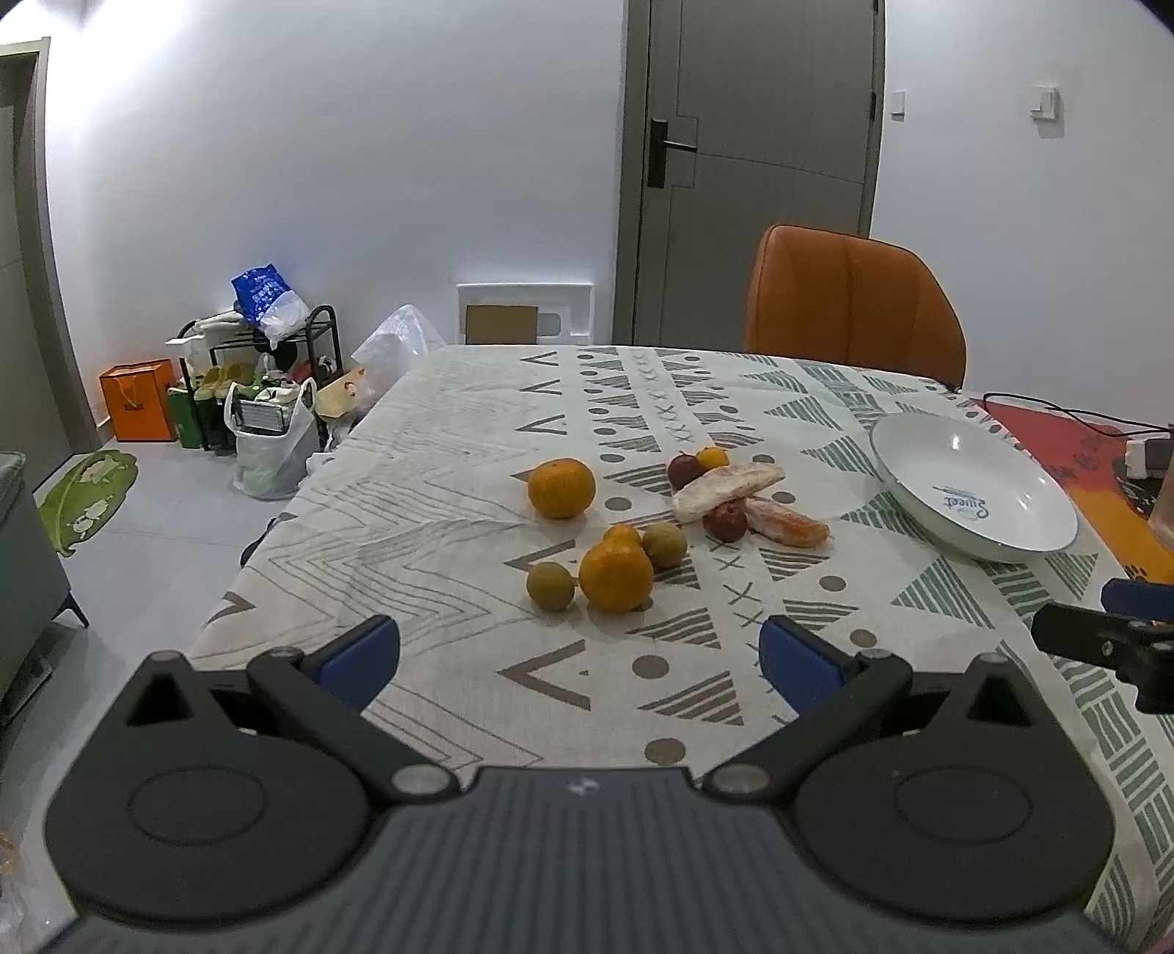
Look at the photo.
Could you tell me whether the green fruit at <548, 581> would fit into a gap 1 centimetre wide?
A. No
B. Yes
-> A
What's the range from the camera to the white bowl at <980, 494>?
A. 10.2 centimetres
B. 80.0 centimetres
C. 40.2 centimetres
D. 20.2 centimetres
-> C
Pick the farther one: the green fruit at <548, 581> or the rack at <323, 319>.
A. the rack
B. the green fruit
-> A
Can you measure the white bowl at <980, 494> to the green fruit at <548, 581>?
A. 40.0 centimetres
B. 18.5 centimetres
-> A
